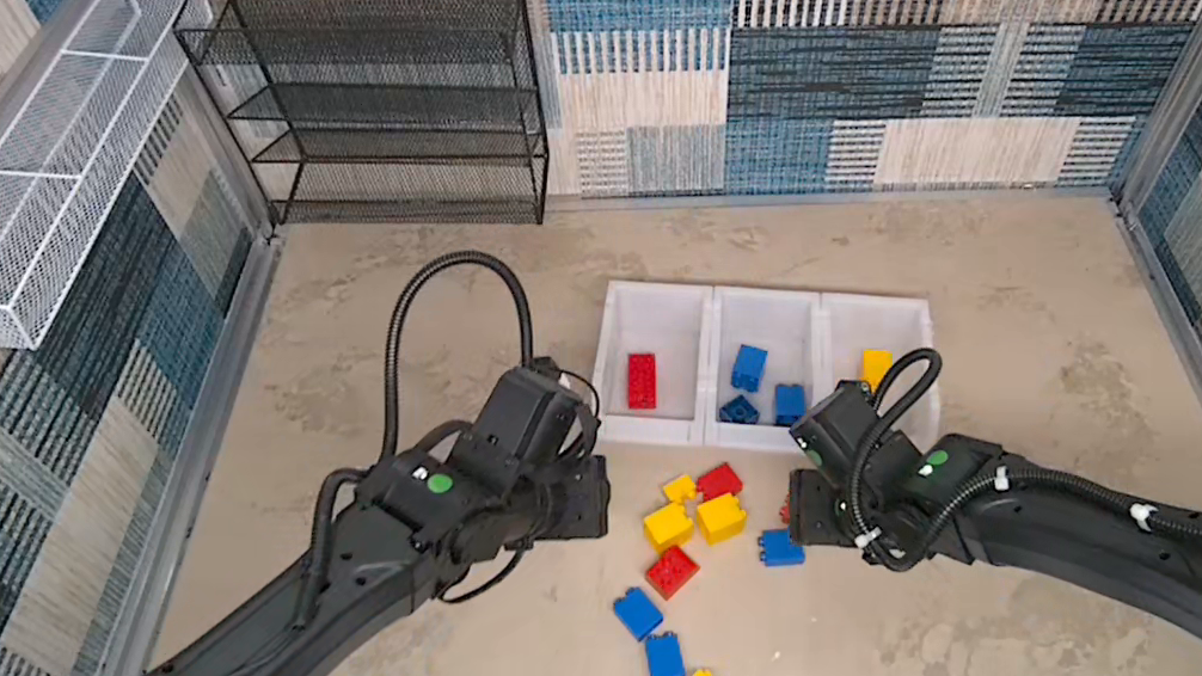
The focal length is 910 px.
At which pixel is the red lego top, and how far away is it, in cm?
(722, 481), 95.7 cm
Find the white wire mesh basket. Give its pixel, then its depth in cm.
(1, 272), 71.2 cm
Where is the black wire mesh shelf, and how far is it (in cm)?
(348, 88), 111.3 cm
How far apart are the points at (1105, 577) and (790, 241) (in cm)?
70.2
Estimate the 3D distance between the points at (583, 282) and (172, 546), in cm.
54.6
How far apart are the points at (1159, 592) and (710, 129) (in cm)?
81.2
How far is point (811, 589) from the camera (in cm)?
89.6
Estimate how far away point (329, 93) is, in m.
1.124
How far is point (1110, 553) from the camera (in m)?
0.525
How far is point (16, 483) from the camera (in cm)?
79.3
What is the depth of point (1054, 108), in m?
1.164
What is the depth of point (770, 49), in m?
1.089
